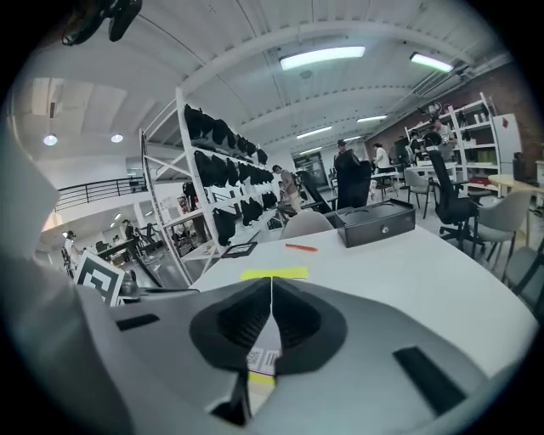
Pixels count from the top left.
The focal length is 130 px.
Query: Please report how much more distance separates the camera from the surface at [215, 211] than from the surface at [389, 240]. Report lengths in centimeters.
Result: 51.6 cm
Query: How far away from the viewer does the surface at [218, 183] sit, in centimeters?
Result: 89.7 cm
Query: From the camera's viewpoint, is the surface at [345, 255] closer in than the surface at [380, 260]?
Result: no
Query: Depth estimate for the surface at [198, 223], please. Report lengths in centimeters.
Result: 230.1 cm
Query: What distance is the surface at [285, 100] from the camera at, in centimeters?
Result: 231.4 cm
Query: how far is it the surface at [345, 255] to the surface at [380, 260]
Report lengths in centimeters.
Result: 9.4 cm
